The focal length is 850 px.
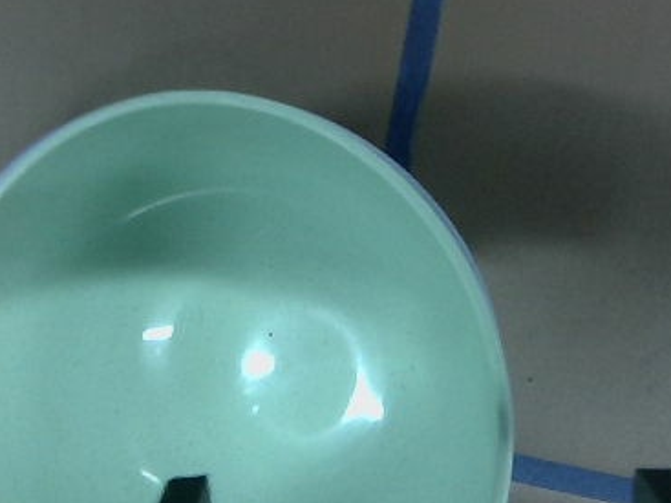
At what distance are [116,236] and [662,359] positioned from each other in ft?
0.593

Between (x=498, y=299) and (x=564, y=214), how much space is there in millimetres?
35

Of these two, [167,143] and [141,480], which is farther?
[141,480]

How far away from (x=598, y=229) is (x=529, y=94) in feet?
0.162

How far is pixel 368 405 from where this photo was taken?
273mm

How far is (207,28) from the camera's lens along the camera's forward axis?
272 mm

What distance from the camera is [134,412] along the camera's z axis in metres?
0.277

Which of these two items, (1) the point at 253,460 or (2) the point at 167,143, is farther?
(1) the point at 253,460

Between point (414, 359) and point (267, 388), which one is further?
point (267, 388)

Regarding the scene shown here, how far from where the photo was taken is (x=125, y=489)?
26.6 cm

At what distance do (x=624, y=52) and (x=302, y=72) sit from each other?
0.103 metres

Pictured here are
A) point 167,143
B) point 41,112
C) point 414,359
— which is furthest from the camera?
point 41,112

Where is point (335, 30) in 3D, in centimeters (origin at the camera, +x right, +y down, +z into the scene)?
(0.0, -7.1, 26.9)

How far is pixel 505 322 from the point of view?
281 millimetres

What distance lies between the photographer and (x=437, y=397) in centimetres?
24.9

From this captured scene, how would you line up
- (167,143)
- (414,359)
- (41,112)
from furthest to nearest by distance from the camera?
1. (41,112)
2. (414,359)
3. (167,143)

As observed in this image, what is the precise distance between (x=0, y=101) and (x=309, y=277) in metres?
0.118

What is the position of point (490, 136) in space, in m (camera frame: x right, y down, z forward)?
(0.050, -0.037, 0.271)

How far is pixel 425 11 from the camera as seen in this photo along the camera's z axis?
26.6cm

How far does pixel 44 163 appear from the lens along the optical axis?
219 mm

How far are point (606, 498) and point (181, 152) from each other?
0.594 ft

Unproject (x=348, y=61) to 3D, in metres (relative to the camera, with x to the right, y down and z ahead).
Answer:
(0.004, -0.061, 0.271)

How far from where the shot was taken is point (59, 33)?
275mm
